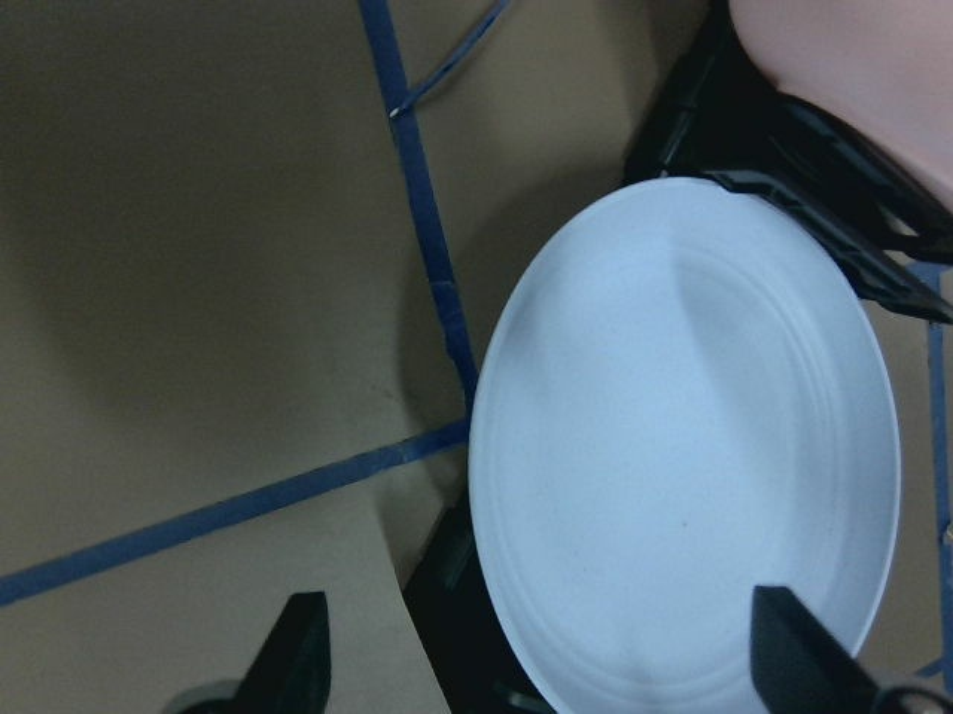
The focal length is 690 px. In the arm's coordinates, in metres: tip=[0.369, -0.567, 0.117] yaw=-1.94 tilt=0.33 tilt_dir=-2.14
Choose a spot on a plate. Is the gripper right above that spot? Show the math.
Plate: at (687, 445)
Going straight down, the gripper lands at: (471, 526)
Gap right in the picture ≈ 0.100 m
Gap up in the picture ≈ 0.002 m
Picture right, in the arm's axes = (cos(yaw), sin(yaw)) = (cos(-1.94), sin(-1.94)) = (-0.361, -0.933)
Picture up, in the arm's axes = (-sin(yaw), cos(yaw)) = (0.933, -0.361)
Move = gap right · picture right + gap up · picture up = 0.100 · (-0.361, -0.933) + 0.002 · (0.933, -0.361) = (-0.034, -0.094) m
Goal = tip + move = (0.369, -0.567) + (-0.034, -0.094) = (0.335, -0.661) m
Distance to move = √((-0.034)² + (-0.094)²) = 0.100 m
Lined up (within 0.02 m)? 0.100 ≥ 0.02, so no
